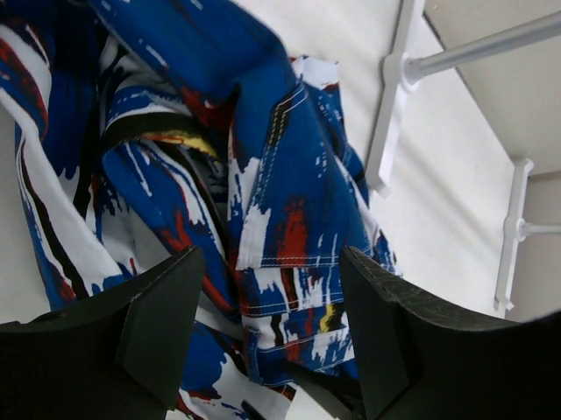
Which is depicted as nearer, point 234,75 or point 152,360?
point 152,360

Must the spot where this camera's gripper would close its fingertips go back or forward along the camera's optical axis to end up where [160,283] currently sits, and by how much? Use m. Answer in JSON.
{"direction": "back", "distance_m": 0.050}

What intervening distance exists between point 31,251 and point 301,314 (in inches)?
8.02

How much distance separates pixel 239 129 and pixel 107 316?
15.5 centimetres

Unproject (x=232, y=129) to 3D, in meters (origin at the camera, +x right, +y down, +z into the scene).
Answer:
(-0.031, -0.053, 0.211)

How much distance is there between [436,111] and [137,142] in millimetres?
520

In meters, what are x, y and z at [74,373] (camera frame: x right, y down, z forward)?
(-0.036, 0.028, 0.059)

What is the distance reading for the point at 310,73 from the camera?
1.185 ft

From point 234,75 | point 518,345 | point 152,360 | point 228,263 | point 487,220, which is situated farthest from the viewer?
point 487,220

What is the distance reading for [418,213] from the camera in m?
0.526

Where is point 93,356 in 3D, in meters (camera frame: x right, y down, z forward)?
(-0.036, 0.027, 0.064)

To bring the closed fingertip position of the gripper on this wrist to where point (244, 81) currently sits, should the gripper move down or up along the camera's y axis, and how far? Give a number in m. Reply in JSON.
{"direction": "up", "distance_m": 0.093}

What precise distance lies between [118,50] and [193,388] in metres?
0.248

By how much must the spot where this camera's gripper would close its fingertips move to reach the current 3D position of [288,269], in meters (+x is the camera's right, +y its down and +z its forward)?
(0.011, 0.028, 0.135)

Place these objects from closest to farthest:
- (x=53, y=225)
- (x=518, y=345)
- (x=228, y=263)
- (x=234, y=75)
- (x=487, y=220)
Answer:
(x=518, y=345), (x=53, y=225), (x=234, y=75), (x=228, y=263), (x=487, y=220)

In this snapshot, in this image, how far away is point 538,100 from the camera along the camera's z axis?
673 mm

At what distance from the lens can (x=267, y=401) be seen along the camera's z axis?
0.312m

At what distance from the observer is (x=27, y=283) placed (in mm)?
217

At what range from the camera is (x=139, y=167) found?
20.4 centimetres

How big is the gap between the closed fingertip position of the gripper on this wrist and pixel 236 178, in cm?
9.4

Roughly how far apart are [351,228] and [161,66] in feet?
0.604

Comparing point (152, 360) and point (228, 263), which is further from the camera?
point (228, 263)

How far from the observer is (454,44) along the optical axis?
61.5 centimetres

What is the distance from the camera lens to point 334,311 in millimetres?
314

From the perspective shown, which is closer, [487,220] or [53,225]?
[53,225]

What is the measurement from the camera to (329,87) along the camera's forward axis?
377mm

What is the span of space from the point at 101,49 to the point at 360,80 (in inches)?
12.44
